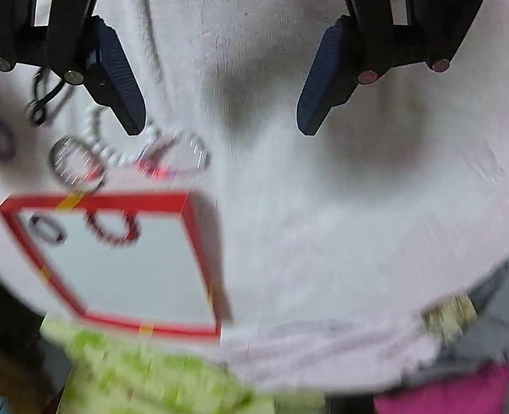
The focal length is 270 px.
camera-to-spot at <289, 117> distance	7 in
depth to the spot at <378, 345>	17 in
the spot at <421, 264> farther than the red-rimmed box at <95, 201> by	3 in
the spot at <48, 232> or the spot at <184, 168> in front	The spot at <184, 168>
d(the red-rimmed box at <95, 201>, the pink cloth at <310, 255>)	9 in
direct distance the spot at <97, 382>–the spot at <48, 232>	26 in
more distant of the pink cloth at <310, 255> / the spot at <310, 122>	The pink cloth at <310, 255>
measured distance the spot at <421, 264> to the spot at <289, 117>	10 in
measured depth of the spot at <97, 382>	24 in
